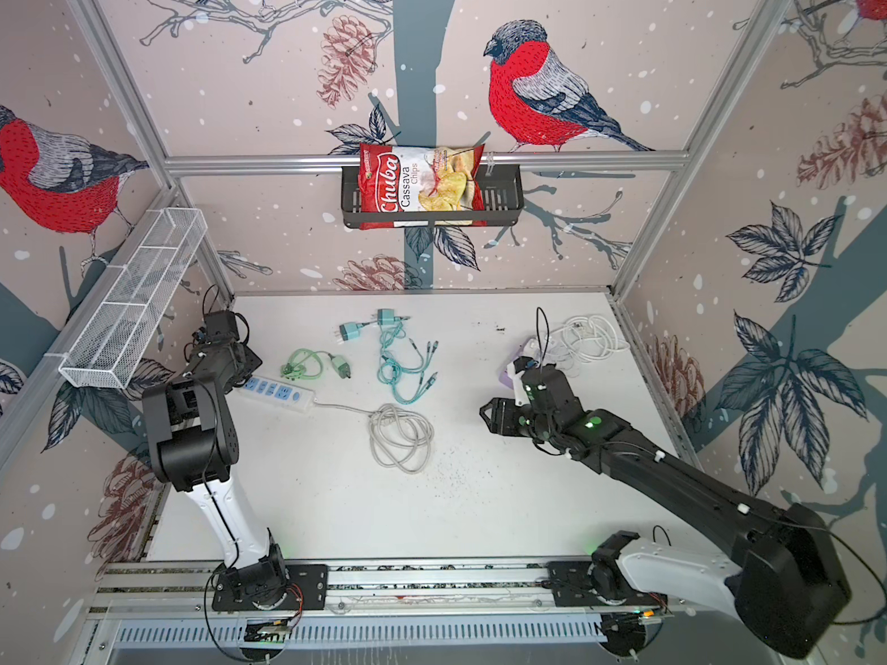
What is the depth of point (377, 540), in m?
0.801
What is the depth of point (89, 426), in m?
0.753
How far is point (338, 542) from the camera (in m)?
0.802
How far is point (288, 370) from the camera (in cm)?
105.1
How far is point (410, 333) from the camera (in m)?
1.138
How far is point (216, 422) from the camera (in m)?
0.531
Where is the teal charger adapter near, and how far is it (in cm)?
(348, 332), 111.8 cm
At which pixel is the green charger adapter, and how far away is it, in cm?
(342, 368), 102.5 cm
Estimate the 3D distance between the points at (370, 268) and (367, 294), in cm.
9.2
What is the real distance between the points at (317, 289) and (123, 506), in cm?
73.0
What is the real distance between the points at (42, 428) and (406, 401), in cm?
67.8
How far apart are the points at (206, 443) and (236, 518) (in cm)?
14.5
